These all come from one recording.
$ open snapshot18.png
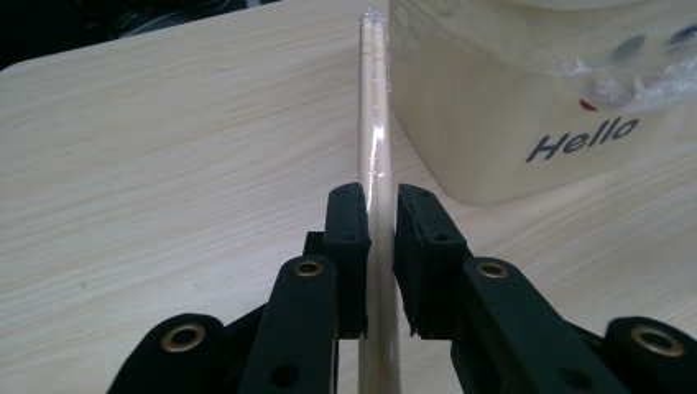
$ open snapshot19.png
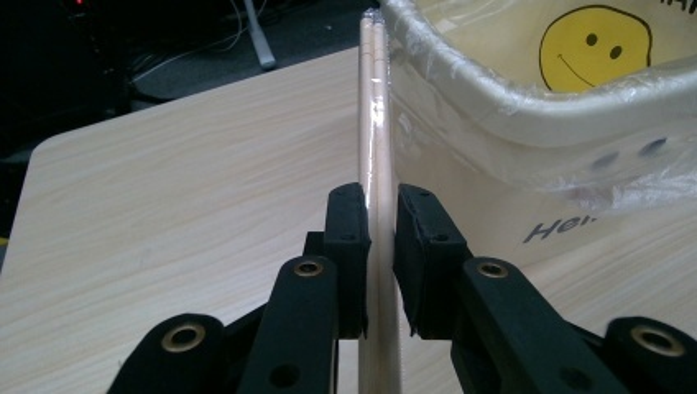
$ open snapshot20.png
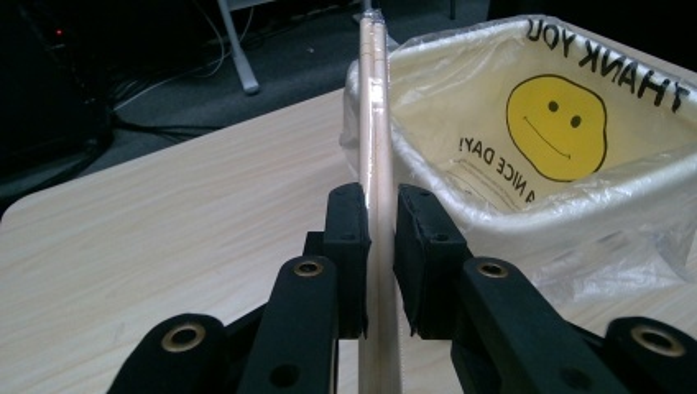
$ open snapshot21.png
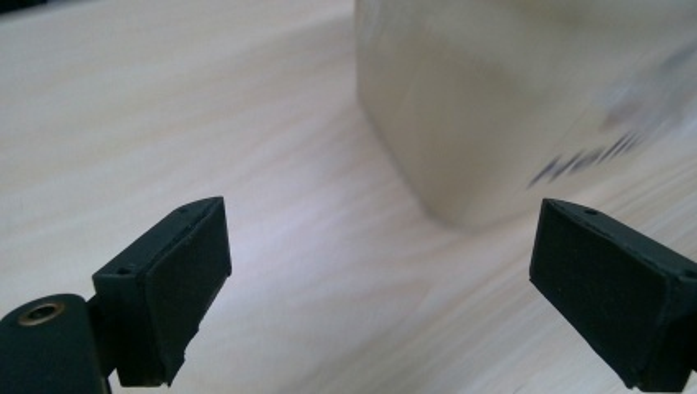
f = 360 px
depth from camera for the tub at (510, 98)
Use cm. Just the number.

11.5

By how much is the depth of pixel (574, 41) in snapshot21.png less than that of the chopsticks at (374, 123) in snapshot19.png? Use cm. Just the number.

3.4

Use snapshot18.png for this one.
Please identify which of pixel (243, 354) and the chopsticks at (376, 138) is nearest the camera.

pixel (243, 354)

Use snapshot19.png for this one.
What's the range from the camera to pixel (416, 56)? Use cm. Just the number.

18.0

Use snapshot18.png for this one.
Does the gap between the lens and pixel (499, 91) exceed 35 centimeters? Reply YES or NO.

NO

